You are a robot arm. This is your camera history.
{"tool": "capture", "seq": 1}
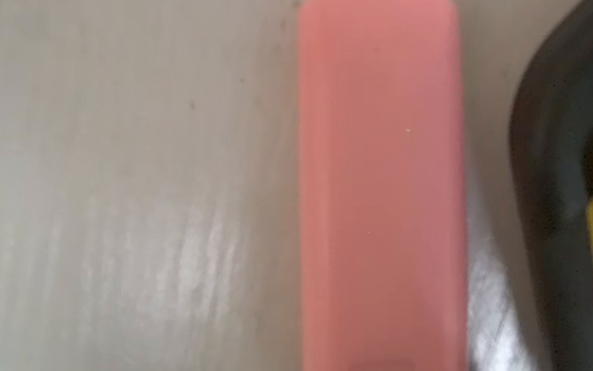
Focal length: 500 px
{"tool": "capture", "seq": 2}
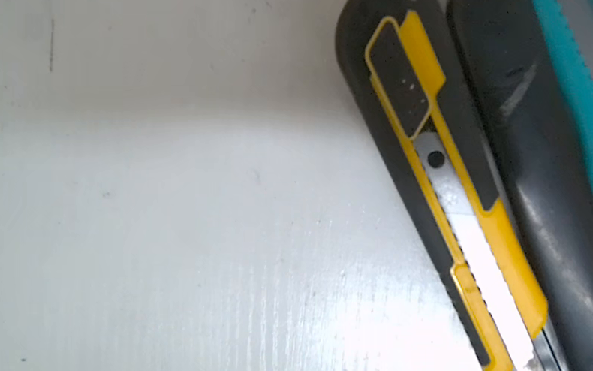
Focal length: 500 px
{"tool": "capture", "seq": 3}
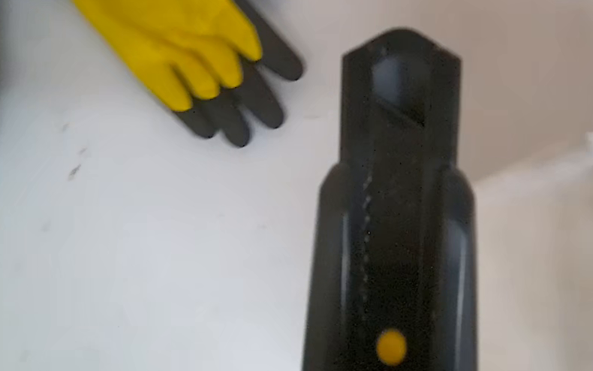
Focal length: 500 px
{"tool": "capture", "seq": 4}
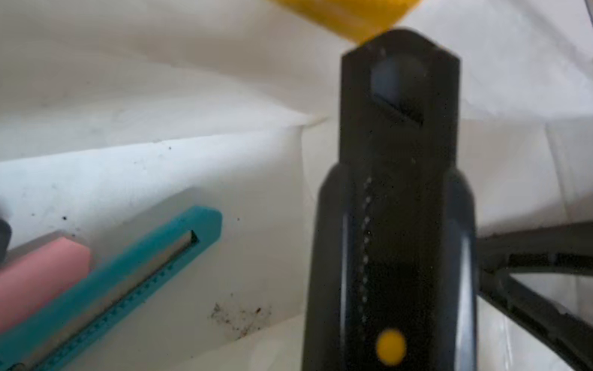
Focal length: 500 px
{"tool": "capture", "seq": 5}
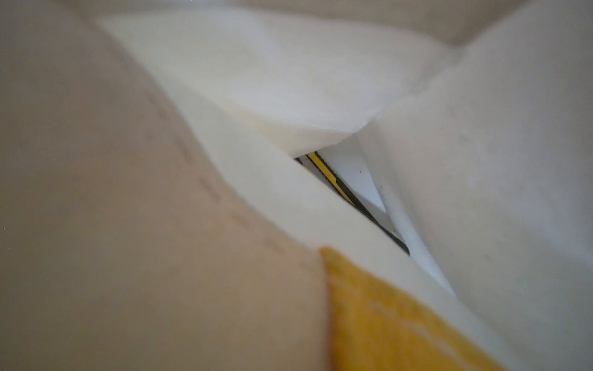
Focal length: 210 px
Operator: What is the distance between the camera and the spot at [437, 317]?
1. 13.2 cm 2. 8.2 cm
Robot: 2. 8.2 cm
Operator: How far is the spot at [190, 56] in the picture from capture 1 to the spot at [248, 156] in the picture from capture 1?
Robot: 1.7 cm
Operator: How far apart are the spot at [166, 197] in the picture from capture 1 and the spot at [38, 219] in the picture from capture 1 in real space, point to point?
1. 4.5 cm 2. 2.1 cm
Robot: 2. 2.1 cm
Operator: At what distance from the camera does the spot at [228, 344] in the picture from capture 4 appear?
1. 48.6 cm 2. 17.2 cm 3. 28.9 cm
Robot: 3. 28.9 cm
